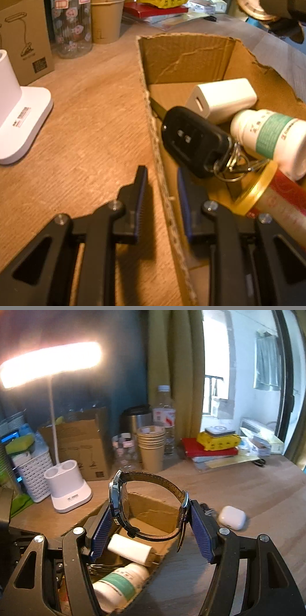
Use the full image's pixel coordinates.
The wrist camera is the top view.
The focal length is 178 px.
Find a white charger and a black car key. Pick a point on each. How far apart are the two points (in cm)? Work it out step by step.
White charger: pixel (223, 100), depth ≈ 13.4 cm
Black car key: pixel (193, 140), depth ≈ 12.1 cm
Difference across the image ≈ 4.0 cm
Depth difference = 13.4 - 12.1 = 1.3 cm
Straight-line distance = √(difference across the image² + depth difference²) = √(4.0² + 1.3²) = 4.2 cm
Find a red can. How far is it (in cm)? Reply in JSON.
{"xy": [286, 209], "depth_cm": 7.2}
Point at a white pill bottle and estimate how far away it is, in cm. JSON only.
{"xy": [274, 137], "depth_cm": 10.2}
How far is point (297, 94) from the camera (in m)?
0.263
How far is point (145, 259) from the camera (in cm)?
9.6
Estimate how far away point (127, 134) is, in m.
0.164
